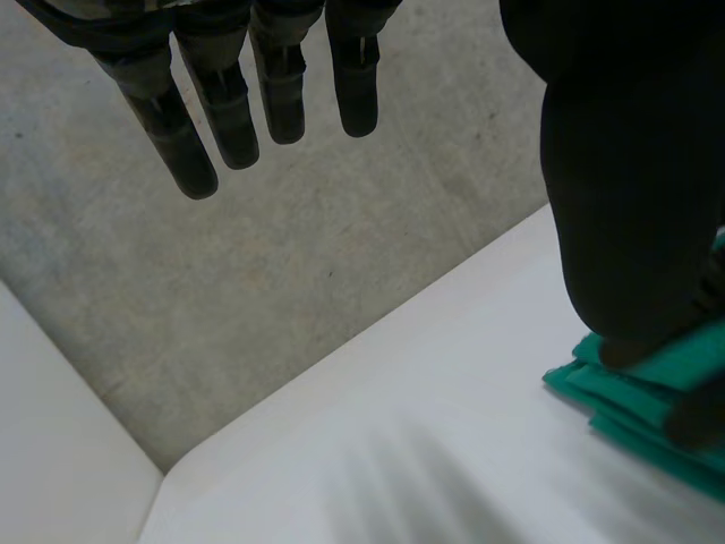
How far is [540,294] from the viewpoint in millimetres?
447

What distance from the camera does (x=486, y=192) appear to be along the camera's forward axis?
2.302 feet

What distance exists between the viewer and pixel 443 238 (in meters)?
0.69

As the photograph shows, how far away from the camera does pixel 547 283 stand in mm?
457

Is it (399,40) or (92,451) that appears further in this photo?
(399,40)

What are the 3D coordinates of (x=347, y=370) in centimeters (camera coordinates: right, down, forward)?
(-2.1, 12.0, 56.9)

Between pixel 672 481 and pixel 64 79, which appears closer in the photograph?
pixel 672 481

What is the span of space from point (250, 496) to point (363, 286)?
340 mm

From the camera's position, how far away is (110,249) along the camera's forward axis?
0.59m

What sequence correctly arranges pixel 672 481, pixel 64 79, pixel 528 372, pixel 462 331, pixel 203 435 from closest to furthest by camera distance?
pixel 672 481 → pixel 528 372 → pixel 462 331 → pixel 64 79 → pixel 203 435

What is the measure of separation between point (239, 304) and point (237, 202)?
5.70 inches

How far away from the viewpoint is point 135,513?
0.51 metres

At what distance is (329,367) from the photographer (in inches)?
24.23

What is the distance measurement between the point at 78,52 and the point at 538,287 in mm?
630

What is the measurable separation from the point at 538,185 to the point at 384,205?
0.26 meters

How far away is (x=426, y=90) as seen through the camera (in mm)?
664

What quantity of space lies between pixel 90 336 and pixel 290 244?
29.9 centimetres

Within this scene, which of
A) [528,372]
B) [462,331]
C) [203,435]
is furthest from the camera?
[203,435]

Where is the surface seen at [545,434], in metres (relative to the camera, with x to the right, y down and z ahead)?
(0.113, 0.099, 0.275)

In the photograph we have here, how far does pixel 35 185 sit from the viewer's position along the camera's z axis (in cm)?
56.8

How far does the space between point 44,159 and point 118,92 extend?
12.7 cm

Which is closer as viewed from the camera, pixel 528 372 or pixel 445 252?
pixel 528 372

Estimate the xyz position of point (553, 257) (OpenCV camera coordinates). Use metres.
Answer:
(0.217, -0.021, 0.507)
